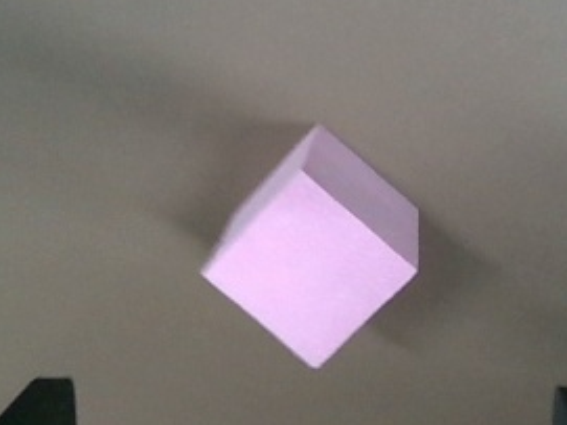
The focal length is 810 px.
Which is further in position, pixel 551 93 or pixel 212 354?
pixel 212 354

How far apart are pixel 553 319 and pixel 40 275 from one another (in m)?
0.246

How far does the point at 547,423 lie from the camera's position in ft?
1.293

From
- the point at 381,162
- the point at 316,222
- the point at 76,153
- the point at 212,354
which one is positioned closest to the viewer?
the point at 316,222

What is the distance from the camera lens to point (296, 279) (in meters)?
0.315

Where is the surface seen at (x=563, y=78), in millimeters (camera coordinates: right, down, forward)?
(119, -57, 332)

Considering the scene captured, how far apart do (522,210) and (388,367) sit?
0.333 ft

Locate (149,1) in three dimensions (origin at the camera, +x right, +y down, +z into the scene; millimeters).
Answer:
(-58, -92, 352)

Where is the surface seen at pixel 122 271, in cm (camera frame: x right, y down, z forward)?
(-7.6, 2.7, 40.3)

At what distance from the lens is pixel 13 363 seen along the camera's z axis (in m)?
0.433

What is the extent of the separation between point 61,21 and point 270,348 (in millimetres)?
181

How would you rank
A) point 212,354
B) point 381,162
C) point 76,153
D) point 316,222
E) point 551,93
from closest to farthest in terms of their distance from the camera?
point 316,222, point 551,93, point 381,162, point 76,153, point 212,354

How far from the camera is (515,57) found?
33.3cm

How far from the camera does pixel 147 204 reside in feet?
1.274

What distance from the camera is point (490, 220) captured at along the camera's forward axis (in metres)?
0.362

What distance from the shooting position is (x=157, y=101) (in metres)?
0.369

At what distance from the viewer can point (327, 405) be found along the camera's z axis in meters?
0.411

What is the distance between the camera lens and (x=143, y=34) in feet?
1.175

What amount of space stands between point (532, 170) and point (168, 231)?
0.170m

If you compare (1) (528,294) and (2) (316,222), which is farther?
(1) (528,294)

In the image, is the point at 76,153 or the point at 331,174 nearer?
the point at 331,174

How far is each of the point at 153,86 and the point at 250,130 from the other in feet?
0.155

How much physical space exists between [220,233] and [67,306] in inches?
3.48
